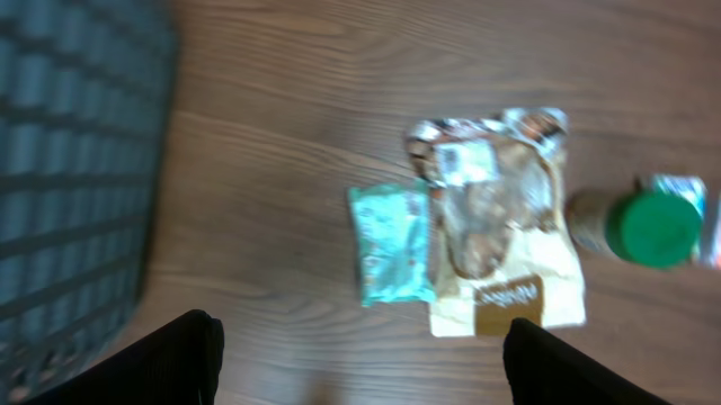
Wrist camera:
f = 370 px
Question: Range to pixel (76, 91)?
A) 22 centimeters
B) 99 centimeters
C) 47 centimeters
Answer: A)

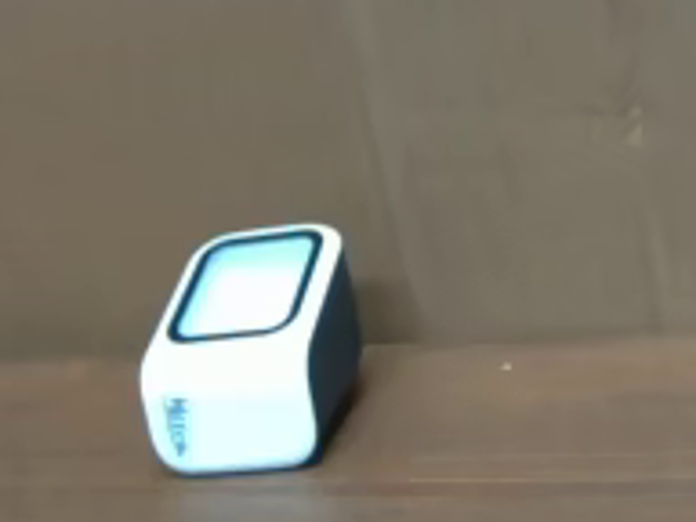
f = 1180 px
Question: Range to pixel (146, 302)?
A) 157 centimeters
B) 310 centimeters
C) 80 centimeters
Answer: C)

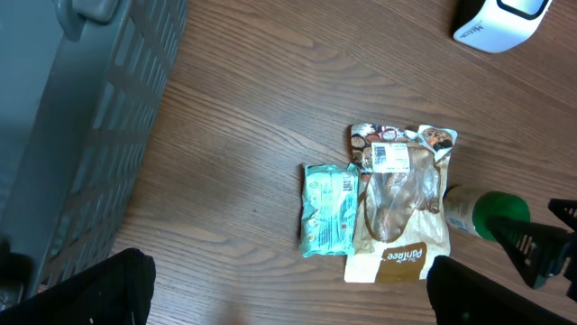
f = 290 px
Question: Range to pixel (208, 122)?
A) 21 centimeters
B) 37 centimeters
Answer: B)

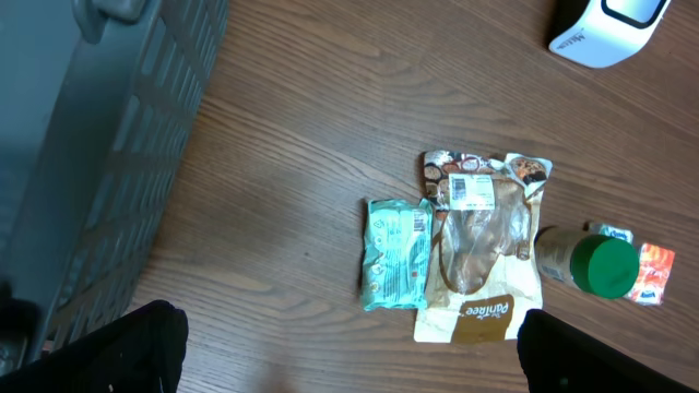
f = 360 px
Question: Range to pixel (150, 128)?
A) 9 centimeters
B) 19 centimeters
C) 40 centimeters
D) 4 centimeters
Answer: B)

